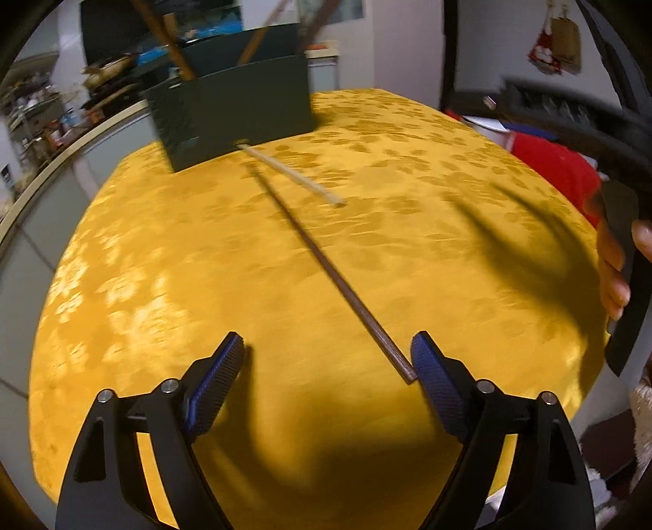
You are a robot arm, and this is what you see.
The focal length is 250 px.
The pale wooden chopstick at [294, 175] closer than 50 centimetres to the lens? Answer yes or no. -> yes
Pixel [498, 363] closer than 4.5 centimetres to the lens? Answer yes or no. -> no
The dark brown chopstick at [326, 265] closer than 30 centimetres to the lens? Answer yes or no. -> yes
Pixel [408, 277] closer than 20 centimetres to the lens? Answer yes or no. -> yes
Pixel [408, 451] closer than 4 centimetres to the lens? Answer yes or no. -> no
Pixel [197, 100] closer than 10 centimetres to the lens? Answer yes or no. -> no
